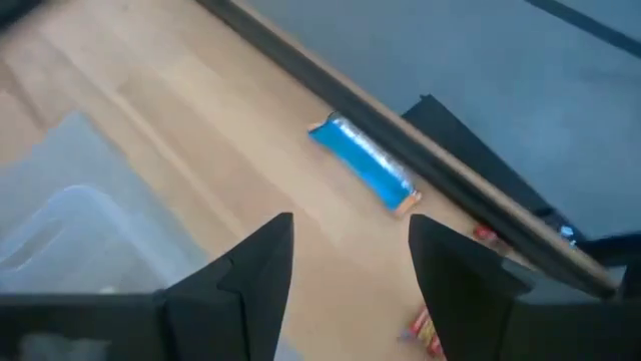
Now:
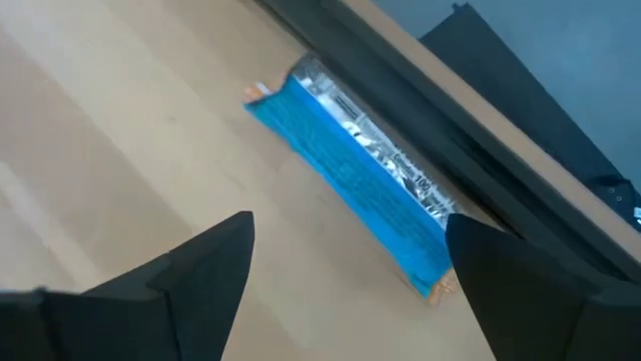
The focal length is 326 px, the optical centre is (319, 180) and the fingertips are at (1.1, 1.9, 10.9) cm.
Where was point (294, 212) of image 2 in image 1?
[329, 180]
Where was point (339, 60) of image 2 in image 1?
[350, 113]
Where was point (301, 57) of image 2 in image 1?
[333, 111]
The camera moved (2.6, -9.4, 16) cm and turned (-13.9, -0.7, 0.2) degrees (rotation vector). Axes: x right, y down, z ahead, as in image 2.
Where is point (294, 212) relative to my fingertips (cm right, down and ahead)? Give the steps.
Same point in image 1: (329, 180)
Lens distortion: small
With the camera's turn undone = (329, 180) rotated by (13.9, 0.7, -0.2) degrees = (333, 99)
Shift in y = 99 - 212 = -113 px
Pixels from centre = 99 - 180 = -81 px
Depth = (focal length * move down - pixels from centre * move ahead) / shift = (326 * (-9.4) - (-81) * 16) / (-113) = (-3064.4 - (-1296)) / (-113) = -1768.4 / (-113) = 15.6 cm
Right of the camera = (x - centre x) * depth / focal length = (294 - 319) * 15.6 / 326 = -1.2 cm
Down from the camera = (y - centre y) * depth / focal length = (212 - 180) * 15.6 / 326 = 1.5 cm
From the fingertips = (right, down, depth) - fingertips = (-1.2, 1.5, 15.6) - (1.1, 1.9, 10.9) = (-2.3, -0.4, 4.7) cm
Would the fingertips close on that exact spot? no
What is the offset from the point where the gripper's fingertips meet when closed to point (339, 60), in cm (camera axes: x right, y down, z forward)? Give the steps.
Same point in image 1: (350, 113)
Lens distortion: small
With the camera's turn undone = (350, 113) rotated by (13.9, 0.7, -0.2) degrees = (356, 24)
Shift in y = 24 - 60 = -36 px
Pixels from centre = 24 - 180 = -156 px
Depth = (focal length * move down - pixels from centre * move ahead) / shift = (326 * (-9.4) - (-156) * 16) / (-36) = (-3064.4 - (-2496)) / (-36) = -568.4 / (-36) = 15.8 cm
Right of the camera = (x - centre x) * depth / focal length = (339 - 319) * 15.8 / 326 = 1.0 cm
Down from the camera = (y - centre y) * depth / focal length = (60 - 180) * 15.8 / 326 = -5.8 cm
From the fingertips = (right, down, depth) - fingertips = (1.0, -5.8, 15.8) - (1.1, 1.9, 10.9) = (-0.1, -7.7, 4.9) cm
Would the fingertips close on that exact spot? no
